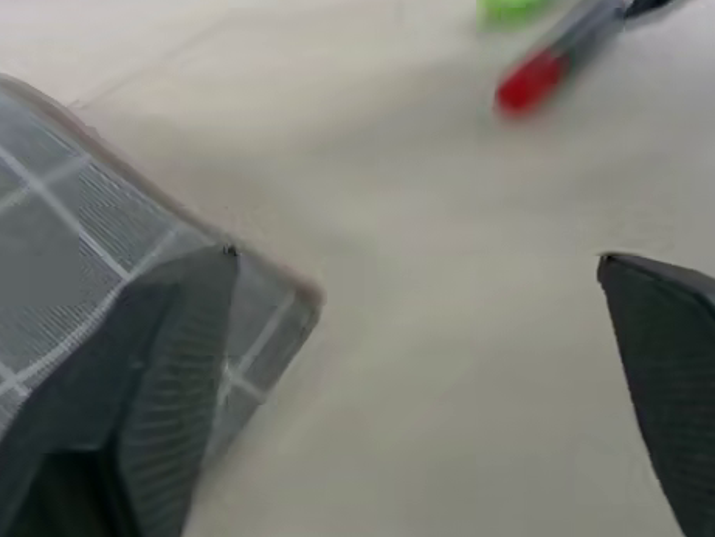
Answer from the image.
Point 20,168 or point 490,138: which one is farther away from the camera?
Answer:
Point 490,138.
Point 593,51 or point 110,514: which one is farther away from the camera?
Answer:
Point 593,51.
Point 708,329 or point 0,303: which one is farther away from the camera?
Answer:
Point 0,303.
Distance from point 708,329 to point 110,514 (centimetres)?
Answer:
6.8 cm.
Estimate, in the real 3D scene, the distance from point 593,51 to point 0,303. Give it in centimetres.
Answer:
27.0 cm.
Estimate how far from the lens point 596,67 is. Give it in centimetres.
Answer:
28.2 cm.
